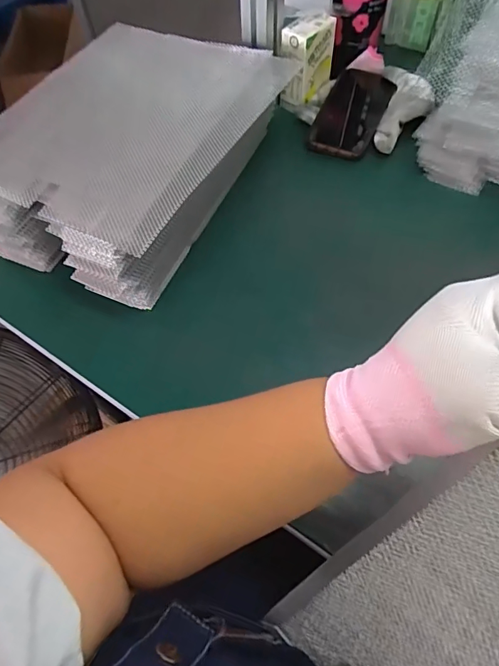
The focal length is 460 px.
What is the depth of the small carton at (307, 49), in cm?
63.4
